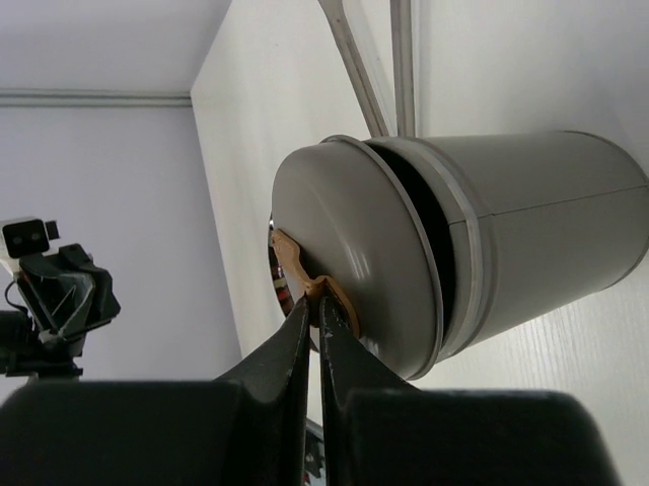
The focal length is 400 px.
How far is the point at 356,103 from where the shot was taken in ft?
1.345

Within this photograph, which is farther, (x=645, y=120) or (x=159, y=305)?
(x=159, y=305)

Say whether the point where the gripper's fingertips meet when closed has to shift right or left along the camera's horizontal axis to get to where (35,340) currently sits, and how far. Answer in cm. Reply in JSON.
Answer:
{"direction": "left", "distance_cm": 34.1}

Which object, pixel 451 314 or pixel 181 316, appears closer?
pixel 451 314

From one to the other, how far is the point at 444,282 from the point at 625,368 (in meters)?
0.178

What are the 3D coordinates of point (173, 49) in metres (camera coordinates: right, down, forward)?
(-0.298, -0.391, 0.779)

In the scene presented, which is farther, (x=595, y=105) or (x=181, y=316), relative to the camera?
(x=181, y=316)

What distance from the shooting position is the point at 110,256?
88.4cm

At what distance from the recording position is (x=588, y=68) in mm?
224

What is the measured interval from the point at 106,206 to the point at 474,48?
0.856 m

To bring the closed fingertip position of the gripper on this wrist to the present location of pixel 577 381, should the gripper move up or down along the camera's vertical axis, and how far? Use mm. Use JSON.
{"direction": "down", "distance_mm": 69}

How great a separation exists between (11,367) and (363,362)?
53.6cm

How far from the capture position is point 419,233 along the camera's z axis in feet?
0.431

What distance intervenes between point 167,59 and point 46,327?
622 millimetres

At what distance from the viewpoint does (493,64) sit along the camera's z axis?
0.897 ft

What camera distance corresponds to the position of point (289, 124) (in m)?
0.542

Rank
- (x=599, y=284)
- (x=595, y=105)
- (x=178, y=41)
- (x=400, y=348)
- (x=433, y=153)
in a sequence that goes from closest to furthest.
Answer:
1. (x=400, y=348)
2. (x=433, y=153)
3. (x=599, y=284)
4. (x=595, y=105)
5. (x=178, y=41)

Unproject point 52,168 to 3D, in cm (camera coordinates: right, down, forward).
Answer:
(-58.7, -16.8, 84.8)

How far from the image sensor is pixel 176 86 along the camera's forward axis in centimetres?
93.6

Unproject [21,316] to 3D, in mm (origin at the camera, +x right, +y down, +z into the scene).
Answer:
(-354, 82, 460)

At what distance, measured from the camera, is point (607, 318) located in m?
0.239

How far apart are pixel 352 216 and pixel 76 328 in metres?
0.394

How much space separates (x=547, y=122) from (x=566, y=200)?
0.359 feet

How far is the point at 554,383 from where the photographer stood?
0.903 feet

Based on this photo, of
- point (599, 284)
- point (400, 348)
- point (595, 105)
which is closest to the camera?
point (400, 348)

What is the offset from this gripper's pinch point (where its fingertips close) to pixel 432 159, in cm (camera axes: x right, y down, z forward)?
(4.5, -5.3, 0.3)

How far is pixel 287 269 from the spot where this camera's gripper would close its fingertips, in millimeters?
19
